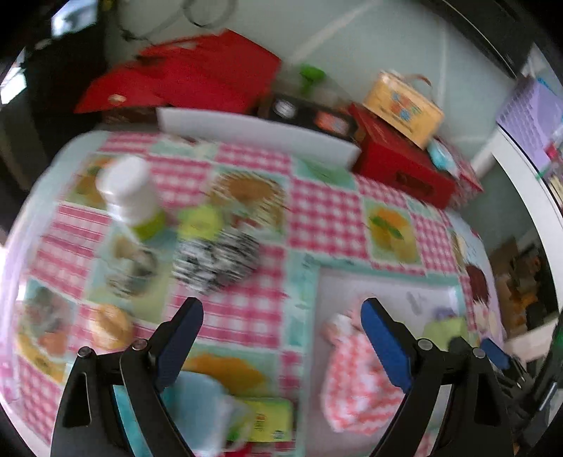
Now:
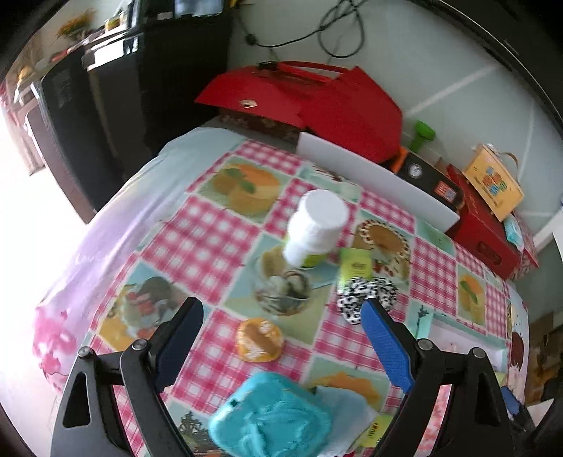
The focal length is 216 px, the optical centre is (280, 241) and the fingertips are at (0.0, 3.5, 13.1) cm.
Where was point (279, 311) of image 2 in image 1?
[127, 293]
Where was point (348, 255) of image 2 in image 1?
[190, 216]
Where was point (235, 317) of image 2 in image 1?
[94, 308]
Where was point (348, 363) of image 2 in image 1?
[207, 340]
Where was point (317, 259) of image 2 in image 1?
[152, 230]
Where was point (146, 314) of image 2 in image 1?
[38, 323]
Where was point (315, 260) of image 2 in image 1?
[148, 232]
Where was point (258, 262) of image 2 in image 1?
[109, 249]
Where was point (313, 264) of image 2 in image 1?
[148, 236]
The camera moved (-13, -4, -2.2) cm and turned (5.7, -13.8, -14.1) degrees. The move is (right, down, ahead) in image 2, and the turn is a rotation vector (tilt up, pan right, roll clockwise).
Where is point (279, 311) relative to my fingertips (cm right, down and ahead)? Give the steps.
Same point in image 1: (127, 293)
Lens distortion: too large to triangulate
Depth ≈ 24.5 cm
Right of the camera ≈ -0.1 cm
Down from the camera ≈ 8.2 cm
Offset = (right, down, depth) − fingertips = (-0.1, 8.2, 24.5) − (0.0, 3.5, 13.1) = (-0.1, 4.7, 11.4) cm
Between the fingers? no
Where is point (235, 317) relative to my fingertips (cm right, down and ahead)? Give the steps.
Same point in image 1: (94, 308)
Lens distortion: too large to triangulate
Depth ≈ 23.3 cm
Right of the camera ≈ -5.1 cm
Down from the camera ≈ 8.7 cm
Offset = (right, down, depth) − fingertips = (-5.1, 8.7, 23.3) − (0.0, 3.5, 13.1) = (-5.1, 5.2, 10.2) cm
Between the fingers? no
